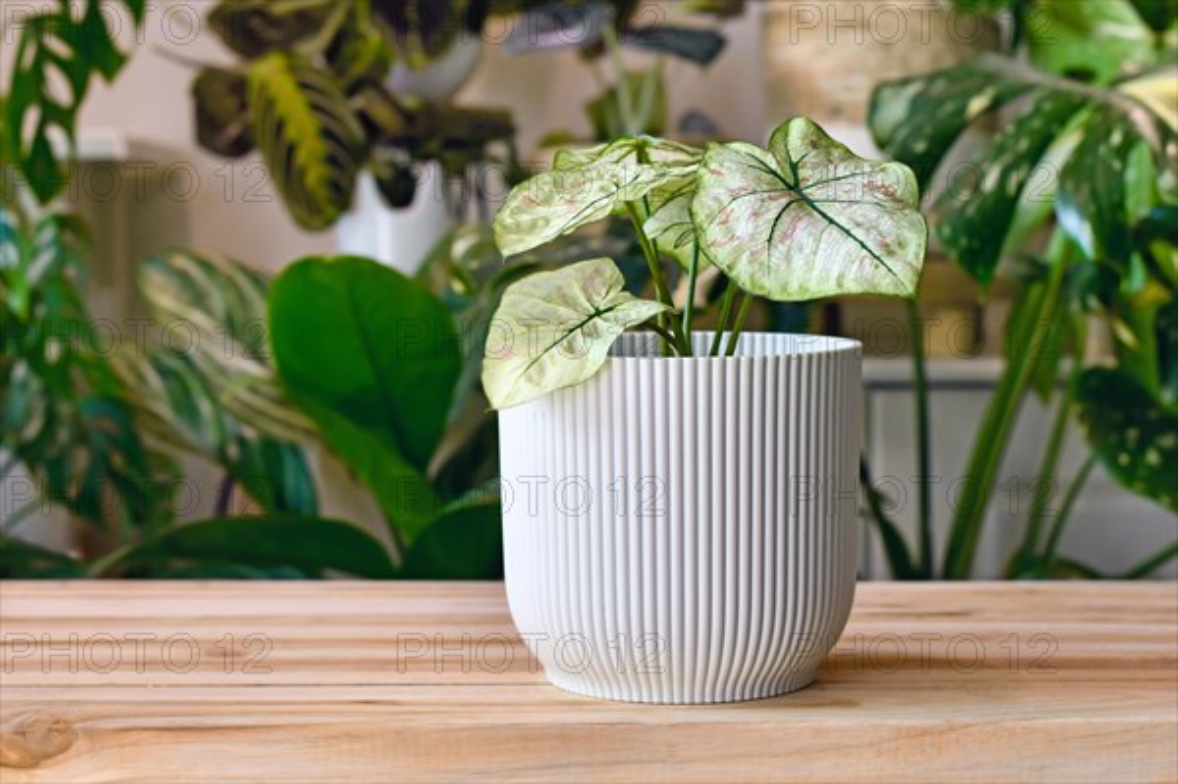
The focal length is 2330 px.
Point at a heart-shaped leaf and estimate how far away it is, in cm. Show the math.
Position in the image: (370, 374)
Endpoints: (322, 260), (428, 523)
Size in the image = √((428 - 322)² + (523 - 260)²) = 284 px
Real size ≈ 17.4 cm
Distance from the camera = focal length × real size / size in the image = 2330 × 17.4 / 284 = 142.8 cm
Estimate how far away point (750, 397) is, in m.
0.923
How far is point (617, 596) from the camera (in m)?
0.932
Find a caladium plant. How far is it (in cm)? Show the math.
Position in the image: (696, 228)
Endpoints: (503, 299), (915, 185)
Size in the image = √((915 - 503)² + (299 - 185)²) = 427 px
Real size ≈ 16.9 cm
Distance from the camera = focal length × real size / size in the image = 2330 × 16.9 / 427 = 92.2 cm
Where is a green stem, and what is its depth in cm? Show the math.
Position in the image: (1000, 423)
Endpoints: (949, 576), (1067, 238)
Size in the image = √((1067 - 949)² + (576 - 238)²) = 358 px
Real size ≈ 27.7 cm
Distance from the camera = focal length × real size / size in the image = 2330 × 27.7 / 358 = 180.3 cm
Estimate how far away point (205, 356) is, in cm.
188.4
